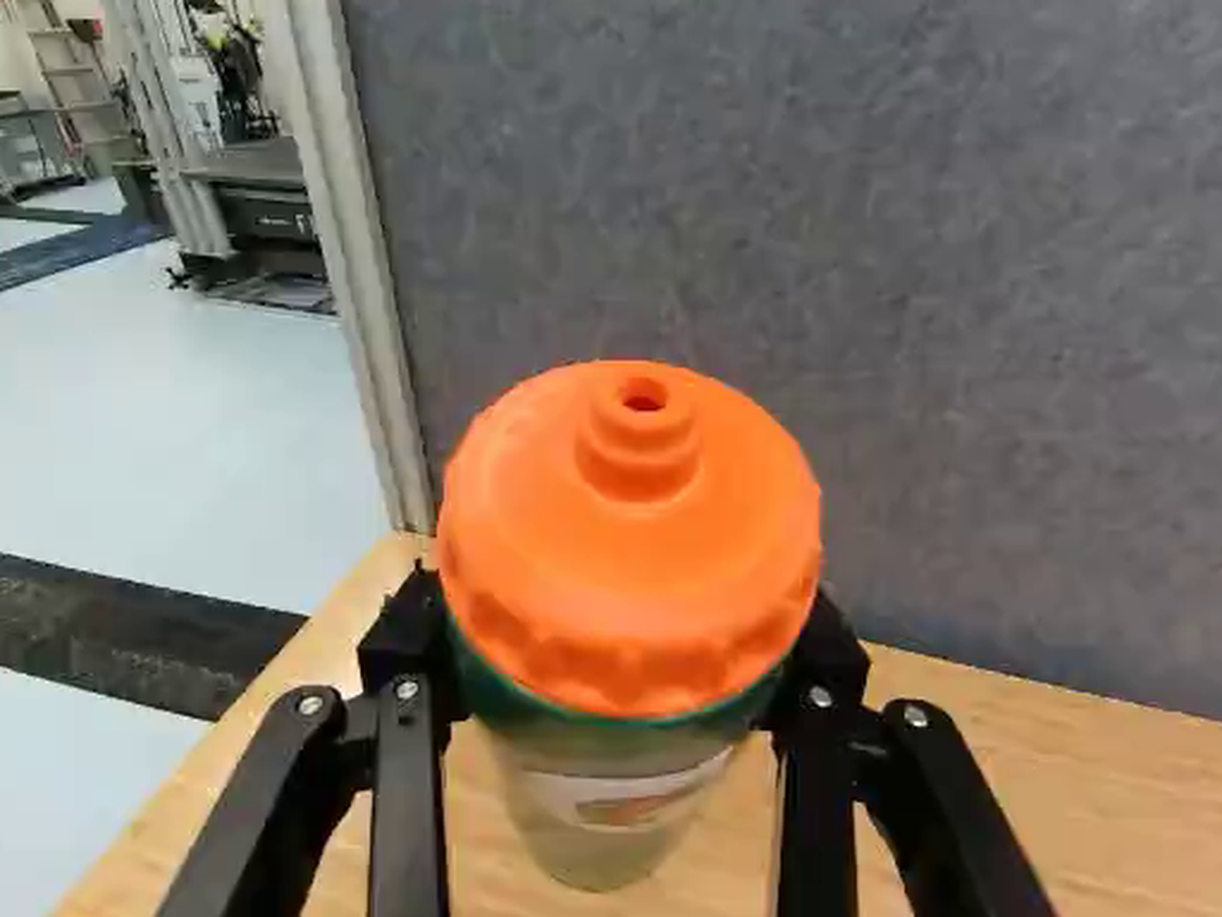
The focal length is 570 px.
In this image, the depth of the orange lid located at (628, 538) is roughly 8.8 centimeters.
The orange lid located at (628, 538) is roughly 6.4 centimeters across.
